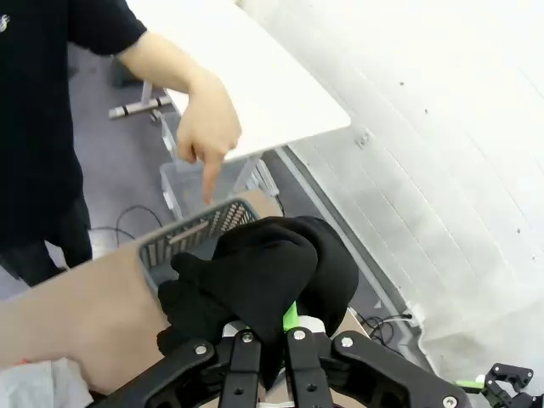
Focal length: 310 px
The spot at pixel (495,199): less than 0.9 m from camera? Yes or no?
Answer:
no
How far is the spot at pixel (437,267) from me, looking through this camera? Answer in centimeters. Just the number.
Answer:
148.0
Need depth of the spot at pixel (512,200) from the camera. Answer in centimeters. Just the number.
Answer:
105.8
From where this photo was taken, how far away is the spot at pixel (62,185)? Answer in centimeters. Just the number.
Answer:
53.5
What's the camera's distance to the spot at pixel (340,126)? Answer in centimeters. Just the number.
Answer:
101.4
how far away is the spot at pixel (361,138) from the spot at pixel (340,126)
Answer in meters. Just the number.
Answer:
0.657
